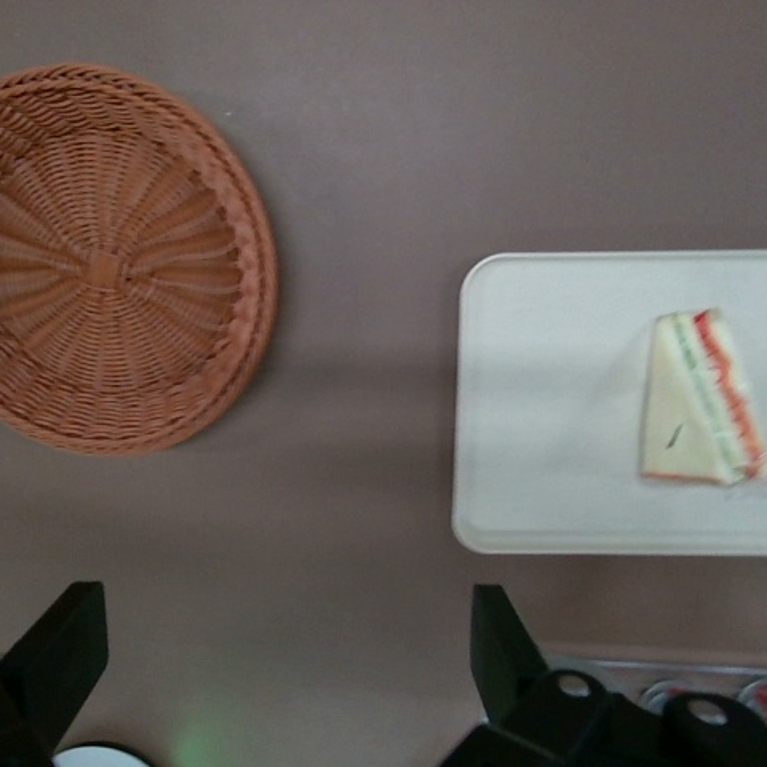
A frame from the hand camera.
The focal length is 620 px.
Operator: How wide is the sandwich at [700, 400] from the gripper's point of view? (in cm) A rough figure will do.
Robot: 8 centimetres
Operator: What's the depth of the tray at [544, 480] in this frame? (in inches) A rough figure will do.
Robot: 22 inches
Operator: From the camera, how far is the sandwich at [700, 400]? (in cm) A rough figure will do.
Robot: 52 centimetres
